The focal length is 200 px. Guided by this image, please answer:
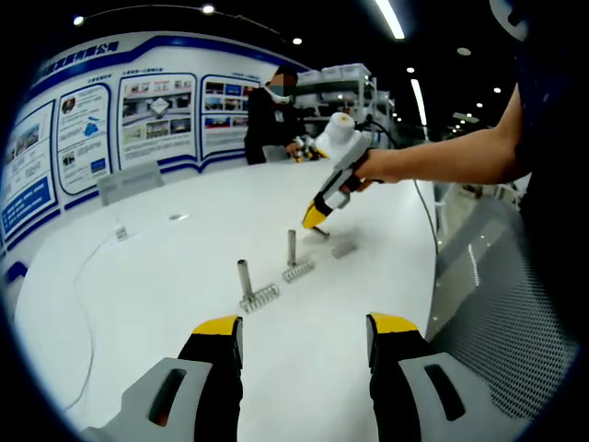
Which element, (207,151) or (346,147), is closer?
(346,147)

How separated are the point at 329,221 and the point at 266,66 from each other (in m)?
3.029

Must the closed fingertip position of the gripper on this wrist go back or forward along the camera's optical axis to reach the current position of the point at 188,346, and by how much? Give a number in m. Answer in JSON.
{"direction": "back", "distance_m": 0.051}

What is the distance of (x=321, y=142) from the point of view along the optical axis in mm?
278

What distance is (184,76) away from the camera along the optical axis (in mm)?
1422

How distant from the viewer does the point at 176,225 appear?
1.391 feet

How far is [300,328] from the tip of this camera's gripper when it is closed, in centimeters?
9.7

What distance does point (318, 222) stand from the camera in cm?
32.7

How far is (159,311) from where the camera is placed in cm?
19.0

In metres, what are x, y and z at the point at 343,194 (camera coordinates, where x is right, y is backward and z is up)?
(0.067, -0.292, 0.048)

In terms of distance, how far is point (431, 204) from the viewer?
622 millimetres

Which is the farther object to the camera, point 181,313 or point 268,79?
point 268,79

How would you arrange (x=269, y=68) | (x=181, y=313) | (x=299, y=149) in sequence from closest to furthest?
(x=181, y=313) < (x=299, y=149) < (x=269, y=68)

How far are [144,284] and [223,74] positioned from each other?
2657 mm

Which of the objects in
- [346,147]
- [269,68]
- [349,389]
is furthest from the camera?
[269,68]

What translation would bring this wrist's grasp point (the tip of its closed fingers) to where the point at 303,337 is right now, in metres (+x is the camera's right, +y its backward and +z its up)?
(0.000, -0.069, -0.061)

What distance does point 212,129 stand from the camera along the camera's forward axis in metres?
2.038

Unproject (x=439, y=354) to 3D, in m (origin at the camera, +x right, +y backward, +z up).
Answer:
(0.056, -0.050, -0.052)

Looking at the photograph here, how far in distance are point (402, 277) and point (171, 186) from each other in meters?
1.026

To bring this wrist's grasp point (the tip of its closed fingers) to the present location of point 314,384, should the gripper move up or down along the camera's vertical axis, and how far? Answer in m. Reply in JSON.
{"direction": "down", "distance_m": 0.085}

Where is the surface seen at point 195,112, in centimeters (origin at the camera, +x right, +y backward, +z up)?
(-122.5, -176.3, 132.6)

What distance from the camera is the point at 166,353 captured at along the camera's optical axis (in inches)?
5.50

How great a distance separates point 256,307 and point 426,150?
325 millimetres

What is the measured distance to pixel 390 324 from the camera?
0.085 meters

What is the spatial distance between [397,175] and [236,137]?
8.544ft

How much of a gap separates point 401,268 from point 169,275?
38.2cm
